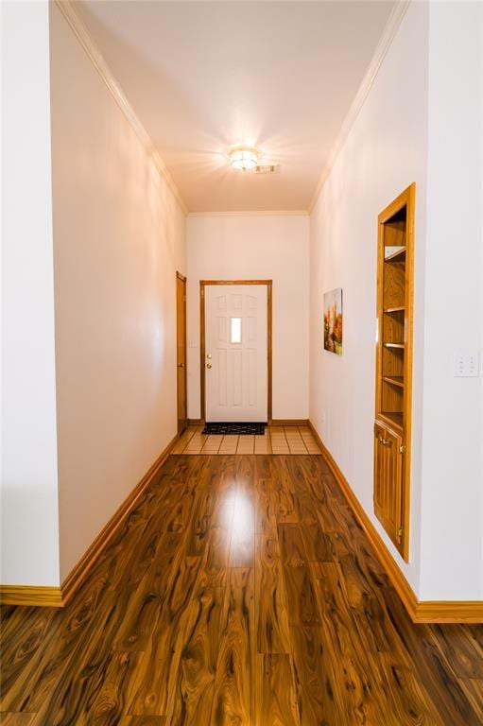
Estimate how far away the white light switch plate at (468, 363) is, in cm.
200.8
